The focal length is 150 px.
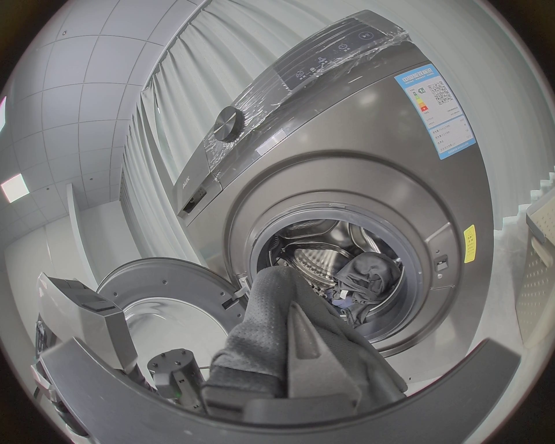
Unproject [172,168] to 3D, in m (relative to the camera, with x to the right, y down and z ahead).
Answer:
(-0.900, -0.457, 1.082)

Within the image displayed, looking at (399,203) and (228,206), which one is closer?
(399,203)

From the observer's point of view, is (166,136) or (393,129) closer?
(393,129)

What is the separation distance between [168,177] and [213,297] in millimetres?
1247

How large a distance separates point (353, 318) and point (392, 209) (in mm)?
290

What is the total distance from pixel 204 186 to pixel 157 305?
0.28m

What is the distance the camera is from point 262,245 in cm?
27.3

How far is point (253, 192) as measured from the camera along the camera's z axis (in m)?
0.25

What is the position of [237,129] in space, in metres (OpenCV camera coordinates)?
(-0.062, -0.143, 0.204)

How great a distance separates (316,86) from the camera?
0.14 m

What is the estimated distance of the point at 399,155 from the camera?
5.28 inches

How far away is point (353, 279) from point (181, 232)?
137.7cm

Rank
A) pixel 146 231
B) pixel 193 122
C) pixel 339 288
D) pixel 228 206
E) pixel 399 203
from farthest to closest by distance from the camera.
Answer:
pixel 146 231, pixel 193 122, pixel 339 288, pixel 228 206, pixel 399 203

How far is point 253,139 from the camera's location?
0.676 ft

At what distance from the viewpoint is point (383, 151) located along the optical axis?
14.2 cm

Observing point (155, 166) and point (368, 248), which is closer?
point (368, 248)

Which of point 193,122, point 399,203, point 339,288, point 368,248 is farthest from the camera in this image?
point 193,122

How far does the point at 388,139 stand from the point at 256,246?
0.26 metres

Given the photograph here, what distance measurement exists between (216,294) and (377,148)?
0.39 m

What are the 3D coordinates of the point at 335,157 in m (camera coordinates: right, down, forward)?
(0.071, -0.081, 0.171)

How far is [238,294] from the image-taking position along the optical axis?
323mm

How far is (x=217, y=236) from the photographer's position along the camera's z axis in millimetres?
328

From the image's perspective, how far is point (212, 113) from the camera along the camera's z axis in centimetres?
84.7
